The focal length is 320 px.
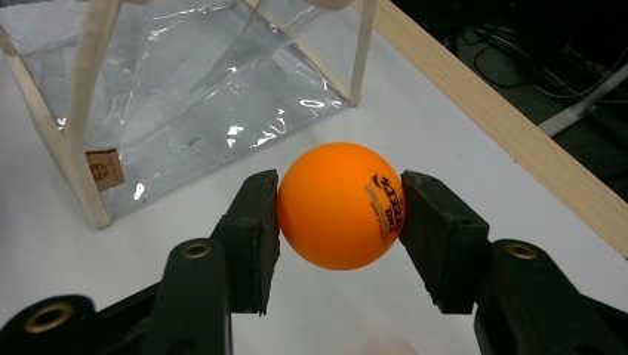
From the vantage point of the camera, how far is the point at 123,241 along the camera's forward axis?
225 mm

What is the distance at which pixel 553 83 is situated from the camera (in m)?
1.466

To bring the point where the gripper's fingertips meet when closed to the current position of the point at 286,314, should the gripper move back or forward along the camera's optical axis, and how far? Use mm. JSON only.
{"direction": "forward", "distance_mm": 104}

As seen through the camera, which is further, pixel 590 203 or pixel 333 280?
pixel 590 203

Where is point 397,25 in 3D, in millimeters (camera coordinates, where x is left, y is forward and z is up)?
(-119, 452, 214)

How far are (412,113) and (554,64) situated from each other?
1671 mm

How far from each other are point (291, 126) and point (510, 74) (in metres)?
1.548

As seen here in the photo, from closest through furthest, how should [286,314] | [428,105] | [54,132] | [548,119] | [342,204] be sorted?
[342,204] → [286,314] → [54,132] → [428,105] → [548,119]

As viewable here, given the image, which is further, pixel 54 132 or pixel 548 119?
pixel 548 119

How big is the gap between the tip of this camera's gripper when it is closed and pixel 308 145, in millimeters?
184

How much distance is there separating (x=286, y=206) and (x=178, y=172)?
0.206 m

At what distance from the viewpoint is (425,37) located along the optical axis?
450 millimetres

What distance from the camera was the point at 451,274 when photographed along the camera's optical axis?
6.8 centimetres

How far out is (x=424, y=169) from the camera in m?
0.298

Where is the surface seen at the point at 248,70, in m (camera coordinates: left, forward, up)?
(0.067, 0.331, 0.110)

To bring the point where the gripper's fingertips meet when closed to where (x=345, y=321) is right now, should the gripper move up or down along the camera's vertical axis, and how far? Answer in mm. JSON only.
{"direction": "down", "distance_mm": 92}

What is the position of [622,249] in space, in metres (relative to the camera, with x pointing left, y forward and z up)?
(-0.299, 0.309, -0.070)

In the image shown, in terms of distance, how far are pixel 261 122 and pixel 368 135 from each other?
0.102 m

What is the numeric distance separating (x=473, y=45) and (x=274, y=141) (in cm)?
161.7

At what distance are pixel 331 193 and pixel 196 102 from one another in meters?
0.262

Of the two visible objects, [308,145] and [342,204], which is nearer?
[342,204]

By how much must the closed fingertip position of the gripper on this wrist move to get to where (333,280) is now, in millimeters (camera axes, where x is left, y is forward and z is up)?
(-6, 121, -68)

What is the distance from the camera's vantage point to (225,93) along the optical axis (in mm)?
310

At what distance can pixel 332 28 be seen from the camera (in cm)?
39.0

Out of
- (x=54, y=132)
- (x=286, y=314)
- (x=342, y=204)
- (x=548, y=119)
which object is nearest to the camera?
(x=342, y=204)

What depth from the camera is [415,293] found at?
23.6cm

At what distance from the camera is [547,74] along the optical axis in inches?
58.95
